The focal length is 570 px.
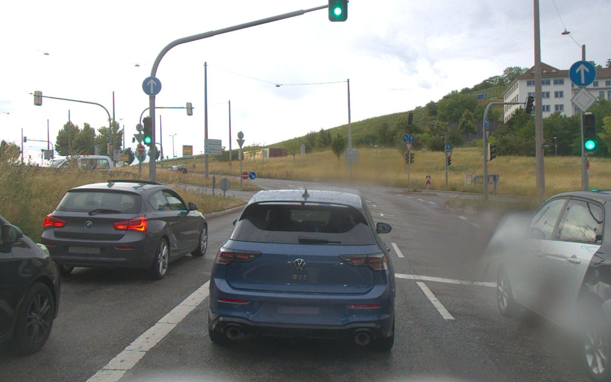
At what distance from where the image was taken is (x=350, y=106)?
223 ft

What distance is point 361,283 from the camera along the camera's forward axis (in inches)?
189

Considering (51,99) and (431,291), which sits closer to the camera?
(431,291)

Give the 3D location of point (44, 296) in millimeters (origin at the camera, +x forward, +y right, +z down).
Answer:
(5212, -2385, 922)

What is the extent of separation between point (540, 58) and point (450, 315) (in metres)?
24.0

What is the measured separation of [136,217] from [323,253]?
440 centimetres

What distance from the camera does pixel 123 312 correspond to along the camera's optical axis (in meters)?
6.64

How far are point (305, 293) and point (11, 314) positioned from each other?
2390 mm

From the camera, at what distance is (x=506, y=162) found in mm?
77171

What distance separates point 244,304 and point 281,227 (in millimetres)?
736

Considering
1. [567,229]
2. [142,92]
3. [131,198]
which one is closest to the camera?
[567,229]

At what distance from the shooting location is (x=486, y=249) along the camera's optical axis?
14531 mm

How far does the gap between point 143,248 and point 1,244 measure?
3676 millimetres

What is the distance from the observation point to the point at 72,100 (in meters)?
40.8

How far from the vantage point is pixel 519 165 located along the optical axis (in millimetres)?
70663

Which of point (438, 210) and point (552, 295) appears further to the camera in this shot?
point (438, 210)

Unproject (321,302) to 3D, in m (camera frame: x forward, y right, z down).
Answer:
(4.76, 0.13, 0.89)

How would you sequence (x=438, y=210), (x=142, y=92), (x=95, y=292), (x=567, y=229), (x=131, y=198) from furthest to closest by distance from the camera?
(x=438, y=210), (x=142, y=92), (x=131, y=198), (x=95, y=292), (x=567, y=229)

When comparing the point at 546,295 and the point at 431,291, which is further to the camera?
the point at 431,291

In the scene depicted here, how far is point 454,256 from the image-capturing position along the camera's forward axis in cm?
1281

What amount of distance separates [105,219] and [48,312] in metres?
3.04

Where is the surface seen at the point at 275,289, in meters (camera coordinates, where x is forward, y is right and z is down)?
(4.79, -0.25, 0.79)

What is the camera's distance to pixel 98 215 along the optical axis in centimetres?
817
